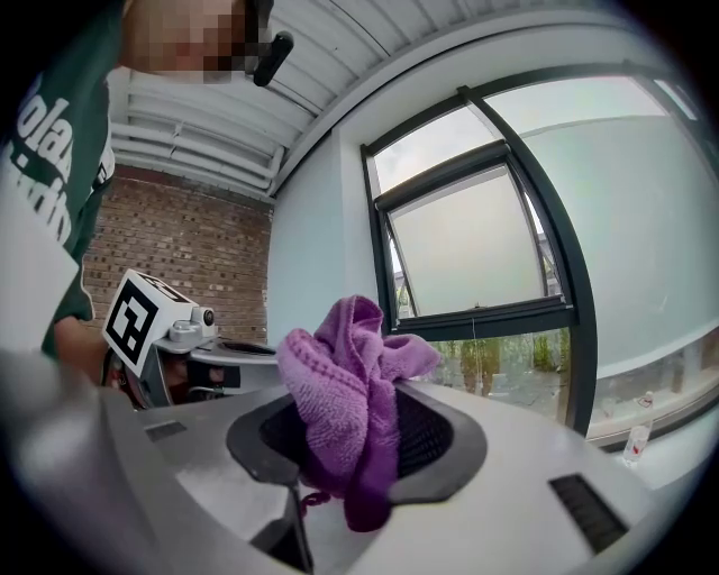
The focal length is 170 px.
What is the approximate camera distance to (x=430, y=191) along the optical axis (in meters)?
0.83

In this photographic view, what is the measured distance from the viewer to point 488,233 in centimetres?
73.4

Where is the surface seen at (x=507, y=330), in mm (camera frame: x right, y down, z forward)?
(585, 154, 537)

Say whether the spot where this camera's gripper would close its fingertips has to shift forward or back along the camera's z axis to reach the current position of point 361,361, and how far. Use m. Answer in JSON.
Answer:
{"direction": "back", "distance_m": 0.023}

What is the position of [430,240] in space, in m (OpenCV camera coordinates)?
(0.425, -0.304, 0.942)

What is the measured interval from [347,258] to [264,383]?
2.321 feet

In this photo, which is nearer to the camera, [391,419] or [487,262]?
[391,419]

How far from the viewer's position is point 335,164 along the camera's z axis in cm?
92.9

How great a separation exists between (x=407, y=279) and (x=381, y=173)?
833 millimetres

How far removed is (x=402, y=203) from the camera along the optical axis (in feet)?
3.12

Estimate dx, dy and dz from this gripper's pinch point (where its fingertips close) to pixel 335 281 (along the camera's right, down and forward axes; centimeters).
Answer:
(-11.0, -10.4, 70.5)

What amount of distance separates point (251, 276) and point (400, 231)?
1.33 m

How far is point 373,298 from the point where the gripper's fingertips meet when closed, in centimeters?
78.3

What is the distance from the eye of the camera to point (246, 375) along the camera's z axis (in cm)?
11.5

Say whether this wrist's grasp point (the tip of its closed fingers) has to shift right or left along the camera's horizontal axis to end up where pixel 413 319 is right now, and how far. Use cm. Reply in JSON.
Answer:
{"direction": "right", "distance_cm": 27.5}

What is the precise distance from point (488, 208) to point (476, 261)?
0.30 metres

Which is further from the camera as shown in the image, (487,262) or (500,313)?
(487,262)

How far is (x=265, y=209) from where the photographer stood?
156.9 cm

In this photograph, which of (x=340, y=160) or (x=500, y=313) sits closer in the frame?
(x=500, y=313)

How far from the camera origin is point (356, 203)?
3.038 ft

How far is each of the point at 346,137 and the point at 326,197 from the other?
0.58 m

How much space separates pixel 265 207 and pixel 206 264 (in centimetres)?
86.2

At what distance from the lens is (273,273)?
1.39 metres

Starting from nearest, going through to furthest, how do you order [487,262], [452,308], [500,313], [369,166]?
[500,313], [487,262], [452,308], [369,166]

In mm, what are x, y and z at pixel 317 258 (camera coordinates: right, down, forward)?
(-239, -188, 936)

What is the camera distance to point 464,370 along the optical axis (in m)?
0.77

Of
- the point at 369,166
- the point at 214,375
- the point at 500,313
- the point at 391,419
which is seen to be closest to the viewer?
the point at 391,419
